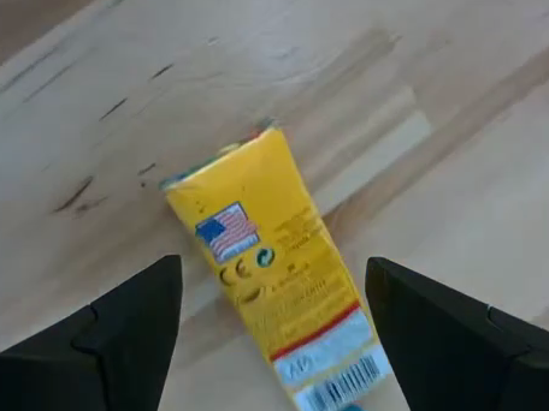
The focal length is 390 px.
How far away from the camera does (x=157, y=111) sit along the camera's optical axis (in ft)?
0.345

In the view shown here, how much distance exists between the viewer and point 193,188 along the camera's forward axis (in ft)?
0.320

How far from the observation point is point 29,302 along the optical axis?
0.104m

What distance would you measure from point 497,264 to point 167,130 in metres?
0.132

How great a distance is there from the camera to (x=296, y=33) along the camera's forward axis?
113 millimetres

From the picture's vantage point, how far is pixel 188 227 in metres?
0.100

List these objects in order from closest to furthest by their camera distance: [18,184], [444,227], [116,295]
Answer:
[116,295] → [18,184] → [444,227]

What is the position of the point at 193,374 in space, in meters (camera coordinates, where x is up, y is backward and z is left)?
(-0.056, -0.125, 0.027)

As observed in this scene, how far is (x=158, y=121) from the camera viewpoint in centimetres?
10.6

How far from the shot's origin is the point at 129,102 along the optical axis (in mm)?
102

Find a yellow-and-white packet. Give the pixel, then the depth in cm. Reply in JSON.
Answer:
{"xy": [282, 278], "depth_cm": 11.1}

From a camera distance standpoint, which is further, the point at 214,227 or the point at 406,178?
the point at 406,178

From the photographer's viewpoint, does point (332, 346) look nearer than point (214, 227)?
No

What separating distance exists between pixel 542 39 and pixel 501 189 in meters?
0.052

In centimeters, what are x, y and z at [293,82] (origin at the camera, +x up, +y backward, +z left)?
(3.6, -11.6, -0.5)

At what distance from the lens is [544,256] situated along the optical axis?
164 millimetres

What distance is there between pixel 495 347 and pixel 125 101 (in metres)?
0.097

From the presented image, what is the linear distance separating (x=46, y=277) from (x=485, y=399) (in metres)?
0.106
